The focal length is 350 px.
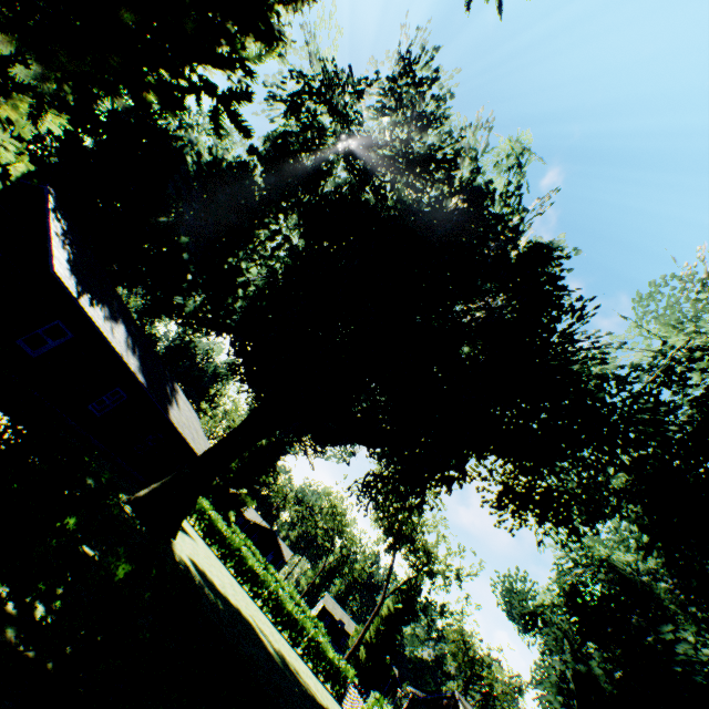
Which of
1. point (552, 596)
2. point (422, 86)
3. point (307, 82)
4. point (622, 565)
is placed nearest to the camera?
point (307, 82)

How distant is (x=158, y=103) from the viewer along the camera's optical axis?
4512 mm

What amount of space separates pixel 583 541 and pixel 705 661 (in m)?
9.11

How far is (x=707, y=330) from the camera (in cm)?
1764

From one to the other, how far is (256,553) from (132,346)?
43.5m

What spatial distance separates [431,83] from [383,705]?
34.9 meters

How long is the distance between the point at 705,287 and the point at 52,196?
34.5 m

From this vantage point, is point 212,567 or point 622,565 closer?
point 212,567

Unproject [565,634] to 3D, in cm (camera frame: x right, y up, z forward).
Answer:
(1402, -1858, 2355)

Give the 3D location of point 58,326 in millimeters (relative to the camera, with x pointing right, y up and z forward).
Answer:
(-20128, 1919, 24078)

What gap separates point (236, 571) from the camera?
2858cm

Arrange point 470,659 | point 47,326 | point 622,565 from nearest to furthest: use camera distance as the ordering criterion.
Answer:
point 47,326, point 622,565, point 470,659

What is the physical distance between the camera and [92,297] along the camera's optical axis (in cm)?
1539

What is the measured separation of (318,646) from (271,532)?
52.3 meters

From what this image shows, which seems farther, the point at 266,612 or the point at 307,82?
the point at 266,612

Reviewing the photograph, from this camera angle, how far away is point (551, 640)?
76.0 feet

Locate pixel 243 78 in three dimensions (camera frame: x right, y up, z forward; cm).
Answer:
(-409, 1015, 1302)

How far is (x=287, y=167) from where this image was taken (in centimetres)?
1708

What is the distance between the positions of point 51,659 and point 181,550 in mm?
16129

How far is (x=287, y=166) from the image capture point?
1712 cm

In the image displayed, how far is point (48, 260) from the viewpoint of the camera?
535 inches

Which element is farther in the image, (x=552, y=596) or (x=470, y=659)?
(x=470, y=659)

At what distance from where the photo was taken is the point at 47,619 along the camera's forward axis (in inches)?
169
